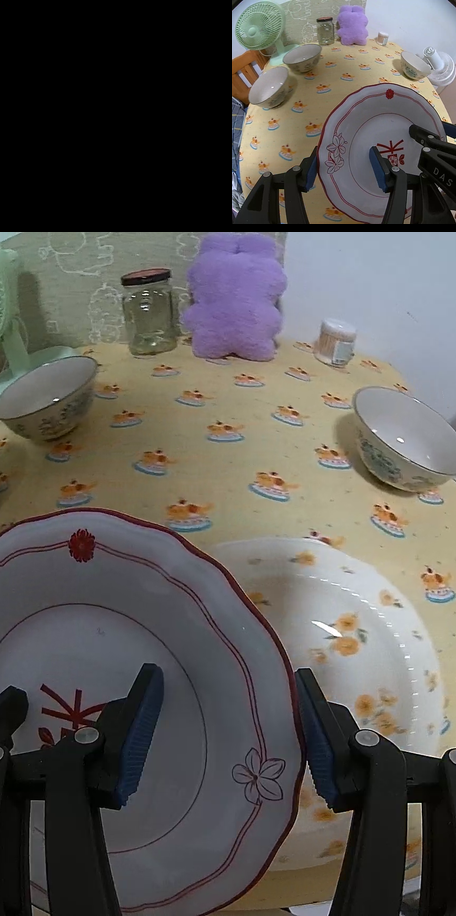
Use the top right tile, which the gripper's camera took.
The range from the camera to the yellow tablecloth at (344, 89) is twenty-eight centimetres.
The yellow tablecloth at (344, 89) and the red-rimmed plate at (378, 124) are seventeen centimetres apart.
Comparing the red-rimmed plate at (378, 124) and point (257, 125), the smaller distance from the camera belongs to the red-rimmed plate at (378, 124).
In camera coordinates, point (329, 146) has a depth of ten centimetres.
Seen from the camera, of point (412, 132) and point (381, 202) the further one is point (412, 132).
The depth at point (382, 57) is thirty-eight centimetres.
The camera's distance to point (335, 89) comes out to twenty-eight centimetres.
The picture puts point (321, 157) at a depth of nine centimetres.
